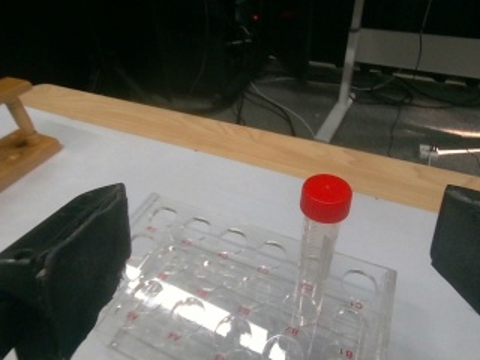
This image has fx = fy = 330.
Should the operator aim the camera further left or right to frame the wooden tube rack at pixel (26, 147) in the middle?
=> left
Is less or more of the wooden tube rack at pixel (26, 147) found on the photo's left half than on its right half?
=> more
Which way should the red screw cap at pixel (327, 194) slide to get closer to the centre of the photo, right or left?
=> left
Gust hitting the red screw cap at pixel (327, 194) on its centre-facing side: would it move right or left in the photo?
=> right
